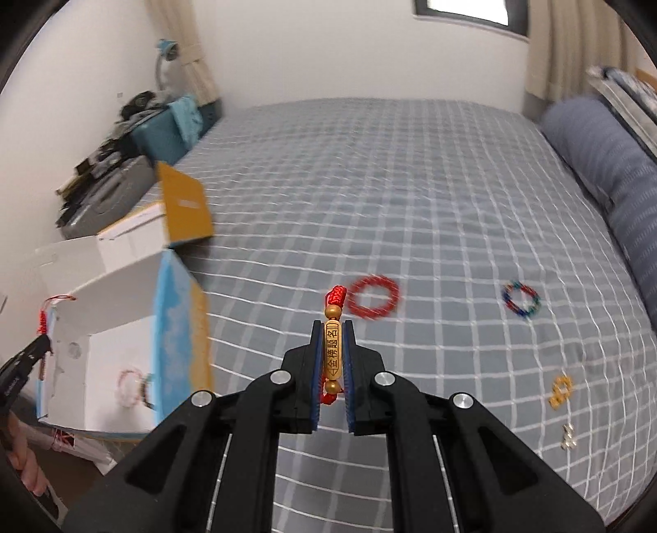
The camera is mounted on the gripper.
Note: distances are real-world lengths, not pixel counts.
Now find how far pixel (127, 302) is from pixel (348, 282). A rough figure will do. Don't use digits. Three hundred seventy-two millimetres
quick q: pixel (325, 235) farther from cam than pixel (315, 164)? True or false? False
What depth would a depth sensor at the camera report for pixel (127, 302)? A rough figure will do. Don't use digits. Three hundred thirteen millimetres
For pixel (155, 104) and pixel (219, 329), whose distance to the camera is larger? Pixel (155, 104)
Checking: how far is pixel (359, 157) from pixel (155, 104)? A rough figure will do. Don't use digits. Nine hundred forty-eight millimetres
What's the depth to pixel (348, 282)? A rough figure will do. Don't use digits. Three hundred sixty-six millimetres
